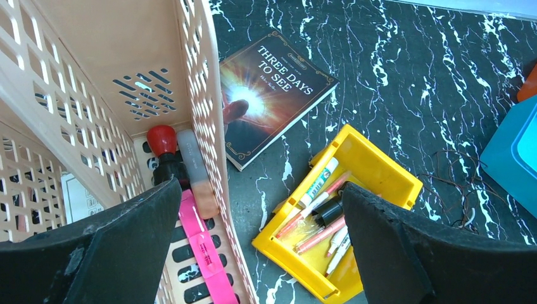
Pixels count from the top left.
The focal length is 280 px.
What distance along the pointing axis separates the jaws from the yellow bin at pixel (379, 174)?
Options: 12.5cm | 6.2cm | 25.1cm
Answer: 12.5cm
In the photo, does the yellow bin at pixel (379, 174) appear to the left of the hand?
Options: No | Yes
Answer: No
